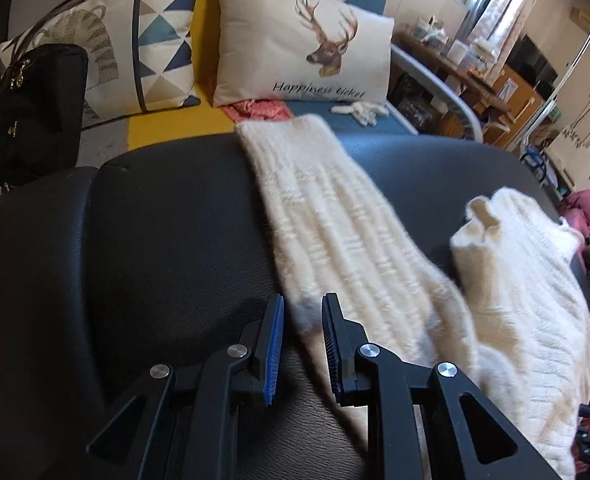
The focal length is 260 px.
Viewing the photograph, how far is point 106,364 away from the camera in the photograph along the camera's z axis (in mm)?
100

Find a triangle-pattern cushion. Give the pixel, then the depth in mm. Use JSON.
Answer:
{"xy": [146, 41], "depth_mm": 315}

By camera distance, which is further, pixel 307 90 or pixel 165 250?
pixel 307 90

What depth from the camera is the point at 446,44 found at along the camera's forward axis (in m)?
0.818

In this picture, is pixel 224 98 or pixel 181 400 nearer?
pixel 181 400

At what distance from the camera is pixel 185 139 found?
0.651 feet

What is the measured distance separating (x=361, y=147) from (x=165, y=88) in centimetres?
44.3

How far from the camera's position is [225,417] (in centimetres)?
5.1

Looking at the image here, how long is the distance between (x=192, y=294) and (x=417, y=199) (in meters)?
0.196

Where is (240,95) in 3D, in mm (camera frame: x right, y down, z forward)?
(-124, -322, 501)

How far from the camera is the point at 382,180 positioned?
214 mm

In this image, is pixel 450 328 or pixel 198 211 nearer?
pixel 450 328

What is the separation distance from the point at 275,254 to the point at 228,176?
7.5cm

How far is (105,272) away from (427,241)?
0.753ft

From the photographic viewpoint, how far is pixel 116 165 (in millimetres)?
167

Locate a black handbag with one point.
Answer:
(33,112)

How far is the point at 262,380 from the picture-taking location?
68mm

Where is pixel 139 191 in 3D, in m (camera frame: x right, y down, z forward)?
(-0.114, -0.035, 0.161)

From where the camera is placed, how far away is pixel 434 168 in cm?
25.3

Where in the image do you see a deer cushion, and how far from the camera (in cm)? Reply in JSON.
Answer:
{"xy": [304, 53], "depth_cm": 47.0}
